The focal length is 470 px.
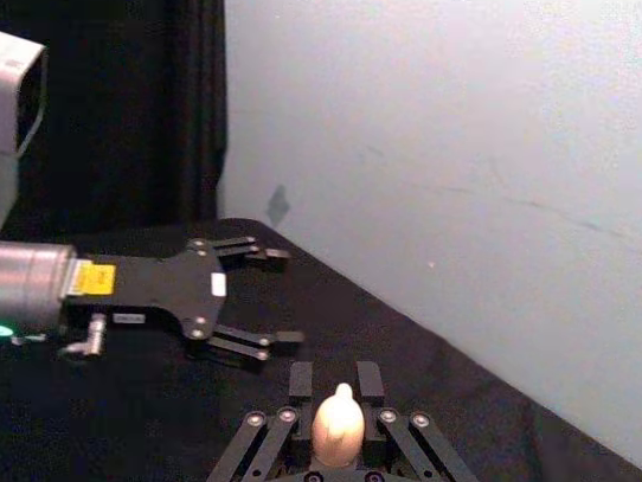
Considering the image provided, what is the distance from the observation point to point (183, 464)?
347 millimetres

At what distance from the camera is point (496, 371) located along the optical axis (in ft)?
1.589

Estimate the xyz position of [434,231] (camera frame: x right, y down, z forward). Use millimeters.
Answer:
(127, -11, 526)

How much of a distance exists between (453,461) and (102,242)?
2.332 feet

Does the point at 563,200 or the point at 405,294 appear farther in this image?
the point at 405,294

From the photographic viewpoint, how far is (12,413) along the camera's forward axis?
14.79 inches

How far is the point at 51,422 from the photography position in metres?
0.373

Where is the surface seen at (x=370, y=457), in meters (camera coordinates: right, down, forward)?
(0.014, 0.063, 0.137)

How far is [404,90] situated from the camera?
1.737 ft

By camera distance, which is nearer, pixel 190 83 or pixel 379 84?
pixel 379 84

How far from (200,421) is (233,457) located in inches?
11.75

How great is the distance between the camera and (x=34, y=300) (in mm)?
269

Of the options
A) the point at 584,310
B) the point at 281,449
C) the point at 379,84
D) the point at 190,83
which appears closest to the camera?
the point at 281,449

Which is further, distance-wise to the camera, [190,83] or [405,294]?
[190,83]

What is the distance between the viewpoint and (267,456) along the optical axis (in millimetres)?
117

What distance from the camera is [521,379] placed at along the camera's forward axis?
462mm

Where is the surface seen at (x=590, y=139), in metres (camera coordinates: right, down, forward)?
(0.219, -0.083, 0.379)

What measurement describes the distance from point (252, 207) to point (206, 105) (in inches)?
8.42

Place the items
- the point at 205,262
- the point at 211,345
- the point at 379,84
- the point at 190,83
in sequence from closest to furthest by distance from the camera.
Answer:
the point at 211,345
the point at 205,262
the point at 379,84
the point at 190,83

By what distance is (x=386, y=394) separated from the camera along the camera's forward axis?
43.3cm

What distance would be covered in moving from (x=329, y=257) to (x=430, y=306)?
0.193 metres

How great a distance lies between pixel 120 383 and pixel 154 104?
2.006 feet

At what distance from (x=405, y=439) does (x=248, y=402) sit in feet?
1.017
